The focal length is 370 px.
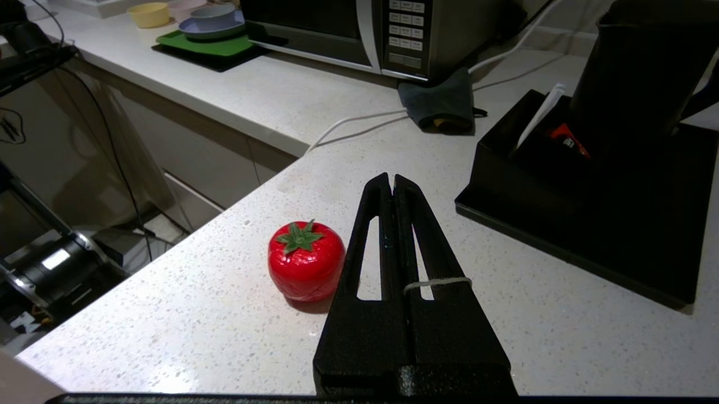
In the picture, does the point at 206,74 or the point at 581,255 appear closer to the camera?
the point at 581,255

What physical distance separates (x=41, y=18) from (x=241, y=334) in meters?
1.37

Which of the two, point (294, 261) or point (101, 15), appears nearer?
point (294, 261)

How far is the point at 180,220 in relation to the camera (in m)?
1.47

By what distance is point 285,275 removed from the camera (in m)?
0.33

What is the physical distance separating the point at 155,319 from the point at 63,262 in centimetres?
78.4

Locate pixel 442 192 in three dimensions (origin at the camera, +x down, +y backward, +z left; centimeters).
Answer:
(-1.7, -47.5, -10.4)

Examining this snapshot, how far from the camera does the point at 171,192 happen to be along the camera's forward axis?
1311 millimetres

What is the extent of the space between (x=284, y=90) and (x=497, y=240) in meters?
0.51

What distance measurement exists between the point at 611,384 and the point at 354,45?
62.3 centimetres

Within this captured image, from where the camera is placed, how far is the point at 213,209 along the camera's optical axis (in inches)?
44.35

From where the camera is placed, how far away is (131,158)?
1375 millimetres

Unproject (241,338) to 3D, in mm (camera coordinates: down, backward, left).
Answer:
(124, -336, 113)

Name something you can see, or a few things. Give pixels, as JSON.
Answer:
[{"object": "thin pale string", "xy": [453, 280]}]

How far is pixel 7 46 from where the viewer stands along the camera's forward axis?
0.97m

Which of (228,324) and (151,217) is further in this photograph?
(151,217)

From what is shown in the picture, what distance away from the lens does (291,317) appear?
0.35 m

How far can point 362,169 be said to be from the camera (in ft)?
1.69
